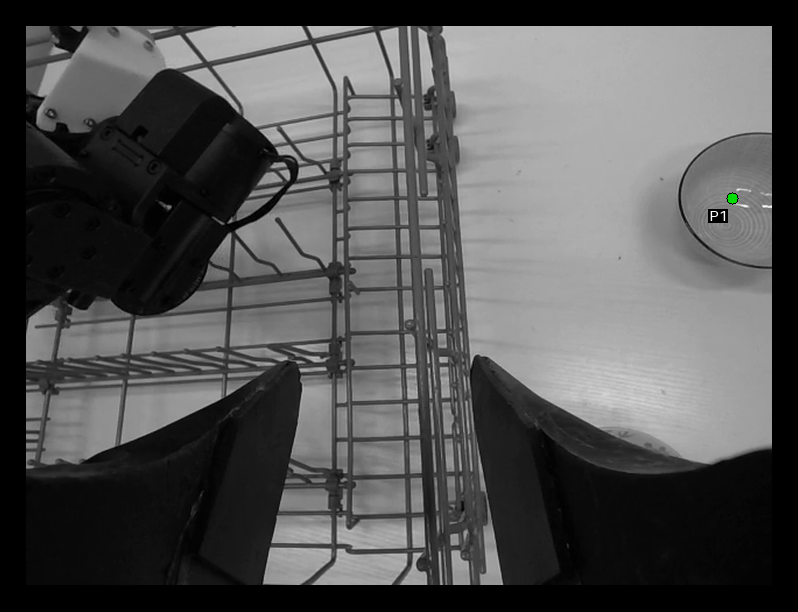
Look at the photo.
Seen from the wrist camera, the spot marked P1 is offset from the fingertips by 282 millimeters right.
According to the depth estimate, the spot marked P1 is 380 millimeters from the camera.
